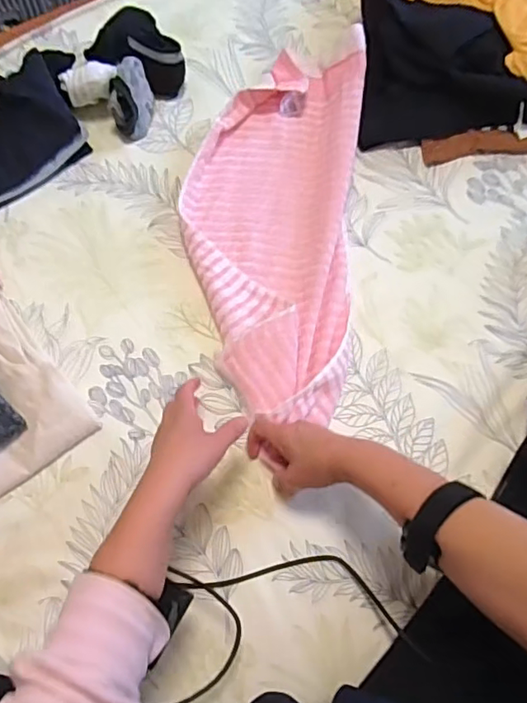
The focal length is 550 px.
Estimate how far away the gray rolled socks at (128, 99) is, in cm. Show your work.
Opposite edges: (117, 63), (143, 138)
Actual size ~ 10.8 cm
Size in pixels = sqrt((143 - 117)**2 + (138 - 63)**2) = 79 px
Distance = focal length * actual size / size in pixels = 550 * 10.8 / 79 = 75.2 cm
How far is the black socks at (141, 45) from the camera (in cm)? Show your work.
Opposite edges: (98, 31), (185, 79)
Actual size ~ 14.1 cm
Size in pixels = sqrt((185 - 98)**2 + (79 - 31)**2) = 99 px
Distance = focal length * actual size / size in pixels = 550 * 14.1 / 99 = 78.3 cm
